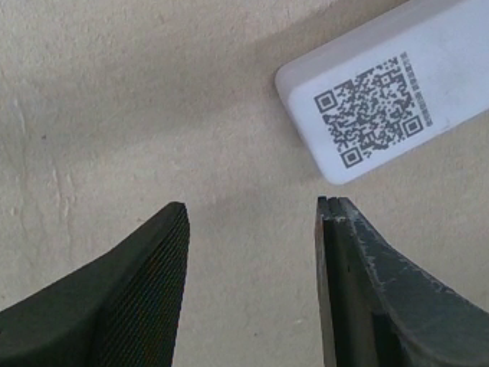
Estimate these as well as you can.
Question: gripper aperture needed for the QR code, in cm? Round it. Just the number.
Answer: 3

